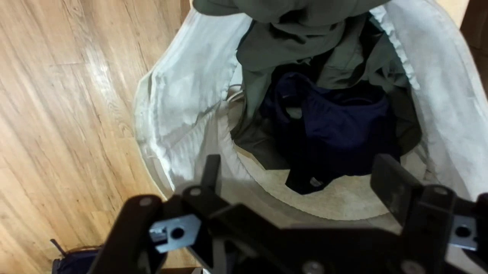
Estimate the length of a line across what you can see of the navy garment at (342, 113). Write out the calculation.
True size ≈ 20.1 cm
Edge pixels: (273, 137), (388, 98)
Apparent size = √((388 − 273)² + (137 − 98)²) = 121 px
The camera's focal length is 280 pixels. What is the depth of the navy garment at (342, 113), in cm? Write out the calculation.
Depth = focal length × true size / apparent size = 280 × 20.1 / 121 = 46.5 cm
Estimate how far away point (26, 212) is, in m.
1.44
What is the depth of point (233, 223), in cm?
8.9
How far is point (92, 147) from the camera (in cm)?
123.1
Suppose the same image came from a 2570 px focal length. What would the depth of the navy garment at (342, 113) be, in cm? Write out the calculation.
Depth = focal length × true size / apparent size = 2570 × 20.1 / 121 = 426.9 cm
